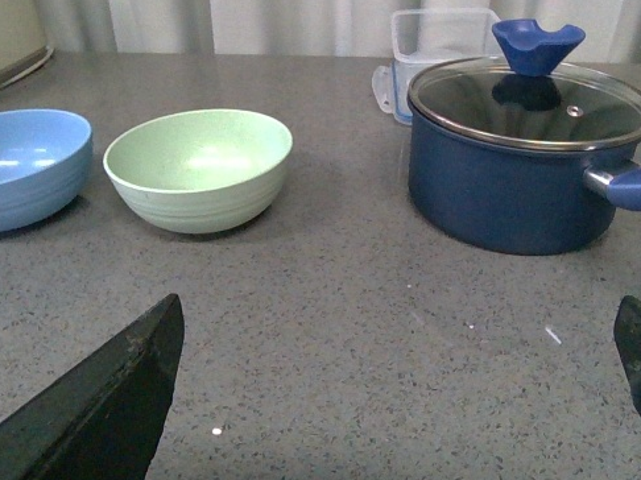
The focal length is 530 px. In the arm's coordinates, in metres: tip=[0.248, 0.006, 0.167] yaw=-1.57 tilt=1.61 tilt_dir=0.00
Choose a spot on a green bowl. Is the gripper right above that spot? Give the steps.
Green bowl: at (201, 170)
Spot straight below the gripper: below the image
Gap right in the image ≈ -0.134 m
Gap up in the image ≈ 0.318 m
Image right, in the arm's axes = (cos(yaw), sin(yaw)) = (cos(-1.57), sin(-1.57)) = (0.001, -1.000)
Image up, in the arm's axes = (-sin(yaw), cos(yaw)) = (1.000, 0.001)
Move = gap right × image right + gap up × image up = -0.134 × (0.001, -1.000) + 0.318 × (1.000, 0.001) = (0.318, 0.134) m
Goal = tip + move = (0.248, 0.006) + (0.318, 0.134) = (0.566, 0.140) m
Length of the move = √(0.318² + 0.134²) = 0.345 m
Lined up (within 0.02 m)? 0.345 ≥ 0.02, so no
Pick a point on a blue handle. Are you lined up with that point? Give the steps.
Blue handle: at (637, 190)
Spot straight below the gripper: below the image
Gap right in the image ≈ 0.153 m
Gap up in the image ≈ 0.183 m
Image right, in the arm's axes = (cos(yaw), sin(yaw)) = (cos(-1.57), sin(-1.57)) = (0.001, -1.000)
Image up, in the arm's axes = (-sin(yaw), cos(yaw)) = (1.000, 0.001)
Move = gap right × image right + gap up × image up = 0.153 × (0.001, -1.000) + 0.183 × (1.000, 0.001) = (0.183, -0.153) m
Goal = tip + move = (0.248, 0.006) + (0.183, -0.153) = (0.431, -0.147) m
Length of the move = √(0.183² + (-0.153)²) = 0.239 m
Lined up (within 0.02 m)? 0.239 ≥ 0.02, so no
